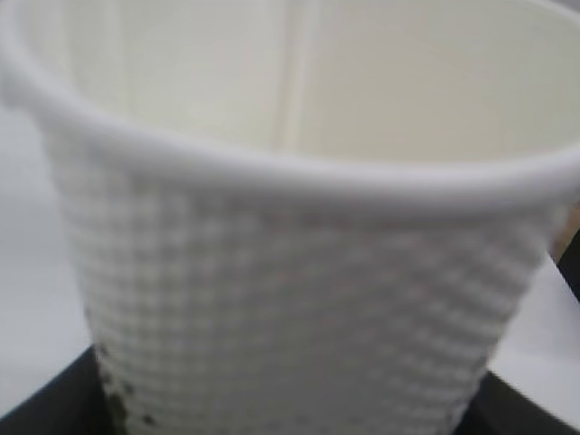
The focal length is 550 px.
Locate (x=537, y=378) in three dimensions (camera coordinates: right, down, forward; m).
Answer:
(0.111, 0.072, 0.257)

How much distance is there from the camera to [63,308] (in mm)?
237

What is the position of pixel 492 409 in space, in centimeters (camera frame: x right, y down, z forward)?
(2.6, 2.5, 7.3)

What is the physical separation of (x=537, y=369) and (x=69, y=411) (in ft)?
0.796

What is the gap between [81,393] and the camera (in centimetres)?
7.4

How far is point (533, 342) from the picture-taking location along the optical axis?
27.7cm

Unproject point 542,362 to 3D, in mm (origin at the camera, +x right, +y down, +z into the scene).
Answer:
(117, 67, 266)

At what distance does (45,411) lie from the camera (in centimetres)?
7.0

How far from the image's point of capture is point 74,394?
2.90 inches

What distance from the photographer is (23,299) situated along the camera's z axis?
23.6 centimetres

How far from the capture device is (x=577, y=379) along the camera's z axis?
0.859 ft

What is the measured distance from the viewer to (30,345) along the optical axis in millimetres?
217

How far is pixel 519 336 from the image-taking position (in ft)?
0.912

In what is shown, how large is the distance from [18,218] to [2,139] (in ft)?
0.288
